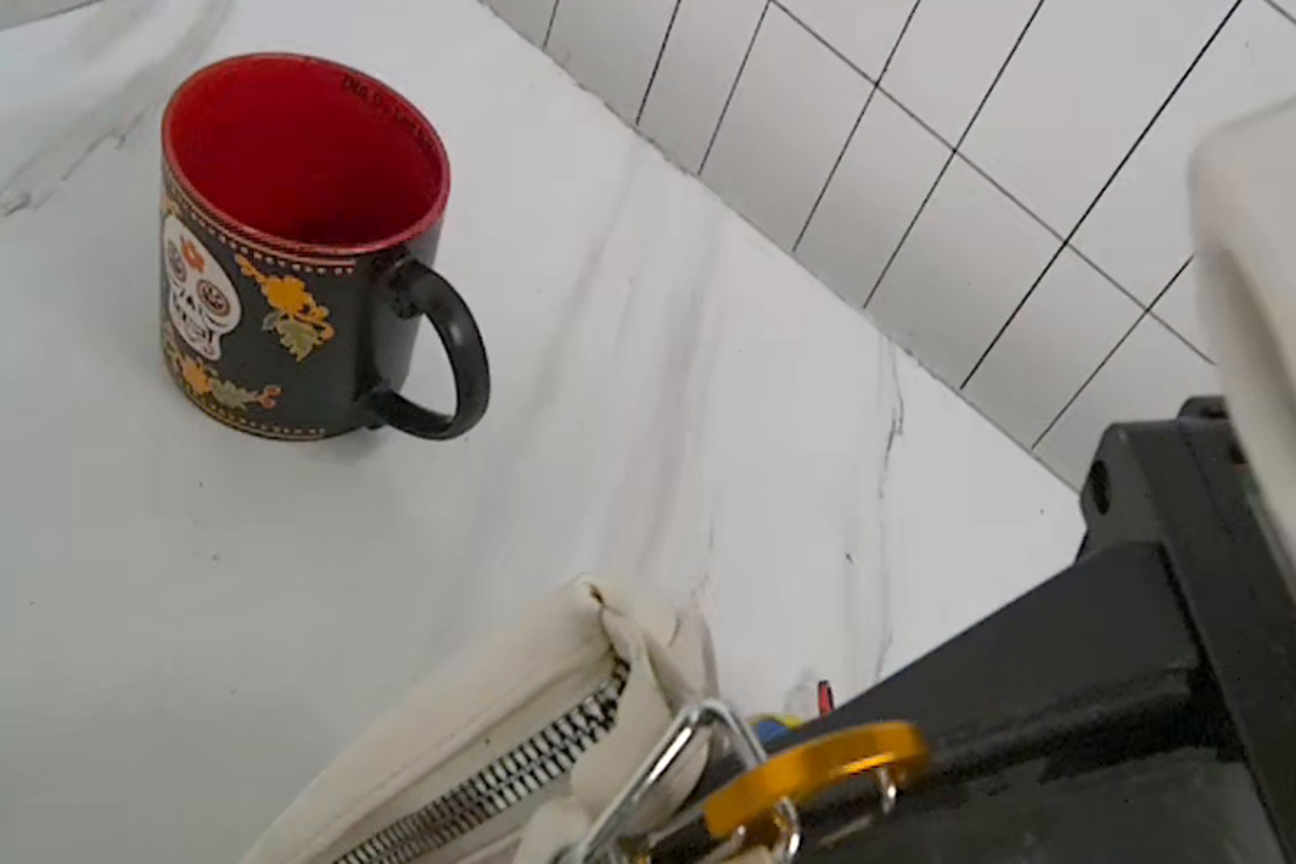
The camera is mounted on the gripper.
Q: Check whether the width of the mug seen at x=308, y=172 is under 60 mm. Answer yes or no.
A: no
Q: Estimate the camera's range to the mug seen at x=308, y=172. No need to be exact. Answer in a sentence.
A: The mug seen at x=308, y=172 has a depth from the camera of 0.49 m.
